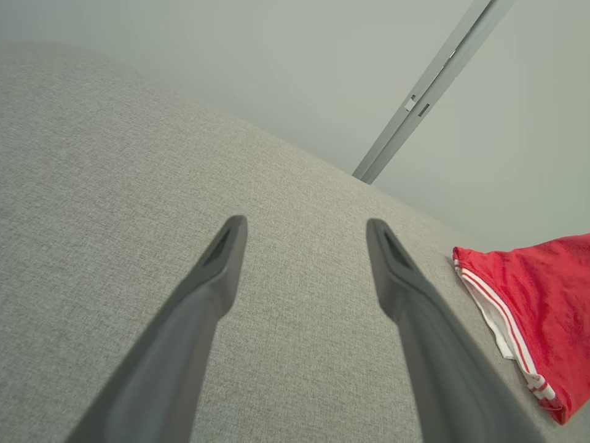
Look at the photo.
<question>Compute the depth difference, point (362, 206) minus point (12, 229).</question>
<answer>0.232 m.</answer>
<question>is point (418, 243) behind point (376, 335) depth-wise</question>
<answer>Yep.</answer>
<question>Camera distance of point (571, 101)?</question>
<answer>0.677 m.</answer>
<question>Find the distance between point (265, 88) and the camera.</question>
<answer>0.685 m.</answer>
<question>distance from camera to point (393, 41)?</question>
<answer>0.619 m.</answer>
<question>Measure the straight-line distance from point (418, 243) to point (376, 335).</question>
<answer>0.192 m.</answer>
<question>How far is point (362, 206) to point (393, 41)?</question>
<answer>0.434 m.</answer>
